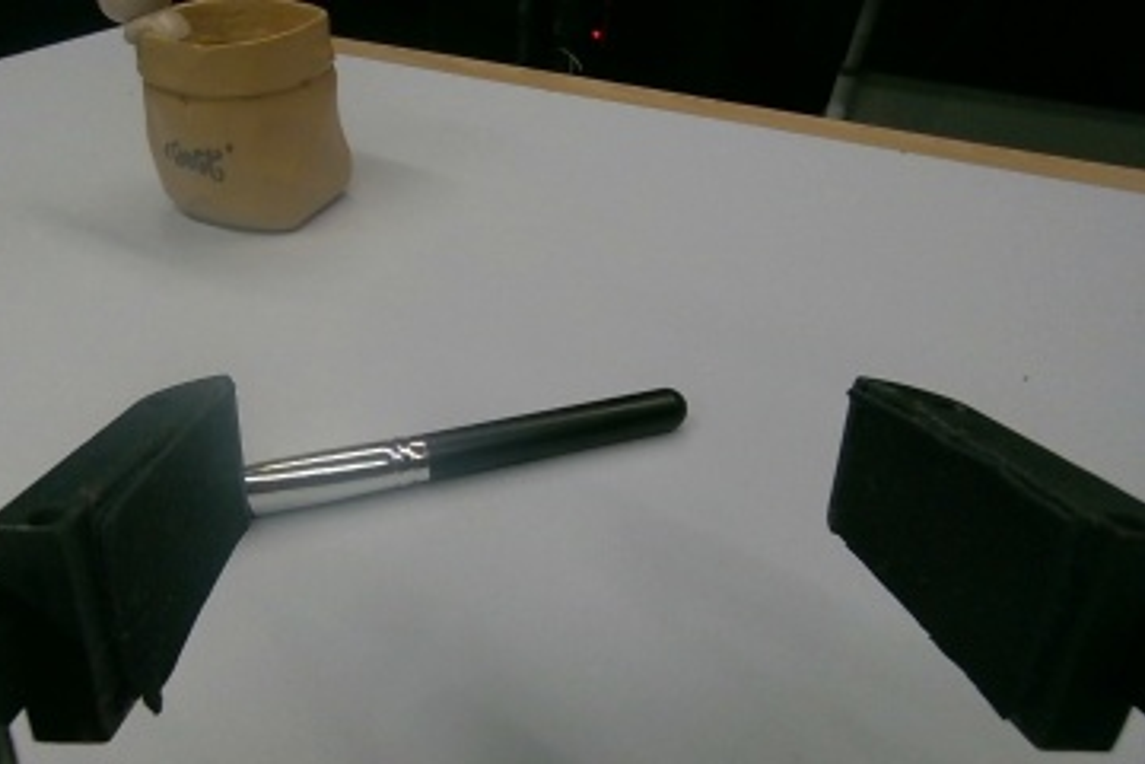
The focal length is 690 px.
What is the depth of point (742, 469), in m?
0.186
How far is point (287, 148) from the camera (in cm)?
27.5
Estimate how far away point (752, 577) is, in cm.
16.0
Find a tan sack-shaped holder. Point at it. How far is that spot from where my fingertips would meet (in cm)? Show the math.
Where the fingertips would meet: pixel (530, 422), depth ≈ 11.2 cm
Tan sack-shaped holder: pixel (249, 151), depth ≈ 27.0 cm
Ahead = object depth - fingertip depth = 27.0 - 11.2 = 15.8 cm
Right of the fingertips ≈ -9.7 cm
Down from the fingertips ≈ -9.7 cm
Distance = √(ahead² + right² + down²) = √(15.8² + (-9.7)² + (-9.7)²) = 20.9 cm
